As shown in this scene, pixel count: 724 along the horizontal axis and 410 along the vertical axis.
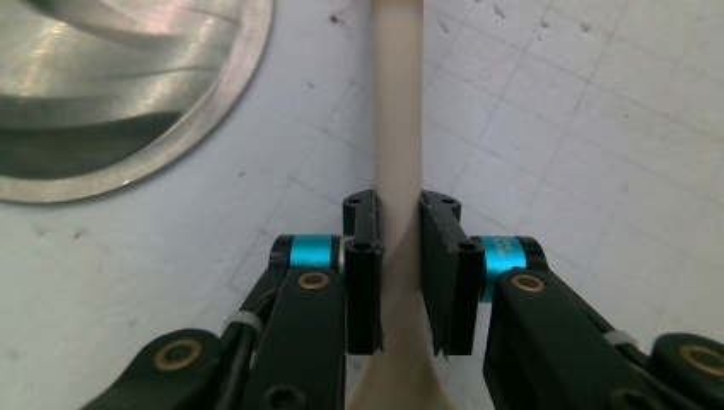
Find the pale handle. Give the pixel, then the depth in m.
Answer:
[397, 128], 0.095 m

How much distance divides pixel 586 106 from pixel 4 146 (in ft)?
0.65

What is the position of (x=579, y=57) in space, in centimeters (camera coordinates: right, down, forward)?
(7.6, -5.1, 12.8)

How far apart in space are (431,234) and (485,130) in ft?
0.18

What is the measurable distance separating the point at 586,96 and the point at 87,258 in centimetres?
17.7

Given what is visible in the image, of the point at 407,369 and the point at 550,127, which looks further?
the point at 550,127

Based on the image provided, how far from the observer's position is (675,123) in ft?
0.40

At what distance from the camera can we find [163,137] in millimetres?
127

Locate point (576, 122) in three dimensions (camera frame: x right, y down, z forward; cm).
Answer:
(7.2, -2.8, 12.4)

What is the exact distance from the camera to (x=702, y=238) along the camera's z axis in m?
0.12

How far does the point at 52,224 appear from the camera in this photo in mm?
126

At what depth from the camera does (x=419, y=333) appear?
93 mm

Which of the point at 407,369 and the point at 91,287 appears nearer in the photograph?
the point at 407,369

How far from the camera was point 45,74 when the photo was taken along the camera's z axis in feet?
0.42

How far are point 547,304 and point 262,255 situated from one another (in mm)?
87

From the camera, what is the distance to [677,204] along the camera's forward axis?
11.7 cm

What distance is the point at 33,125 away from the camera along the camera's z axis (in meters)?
0.13
